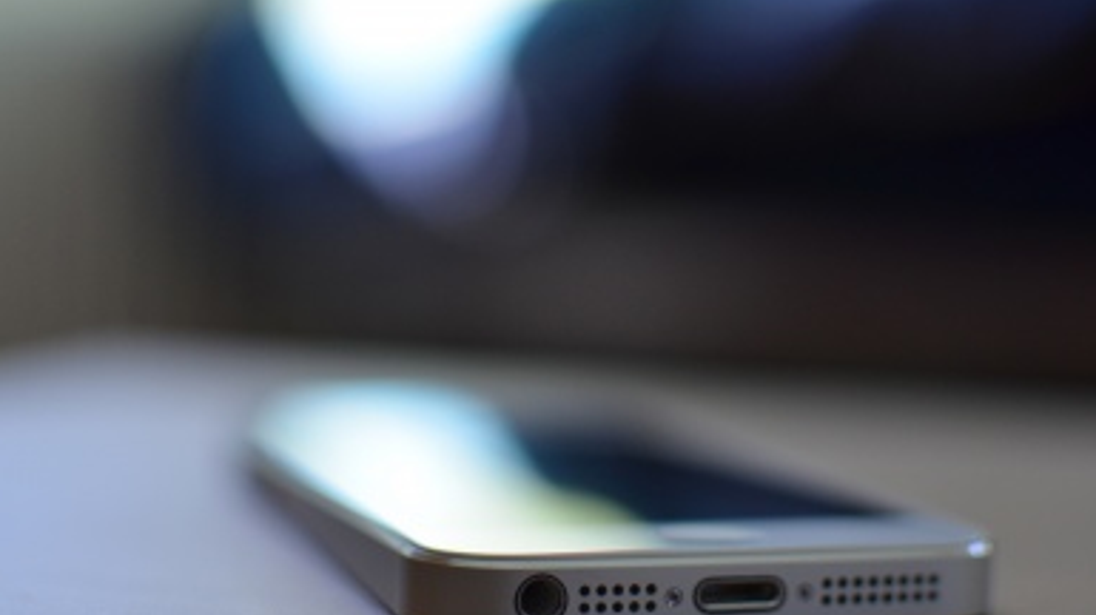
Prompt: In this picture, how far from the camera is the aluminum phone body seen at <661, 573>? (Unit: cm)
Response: 26.6

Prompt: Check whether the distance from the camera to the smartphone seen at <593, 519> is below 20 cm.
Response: no

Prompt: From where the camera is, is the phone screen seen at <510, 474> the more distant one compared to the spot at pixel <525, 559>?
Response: yes

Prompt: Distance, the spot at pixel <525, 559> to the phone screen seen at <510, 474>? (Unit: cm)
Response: 6.6

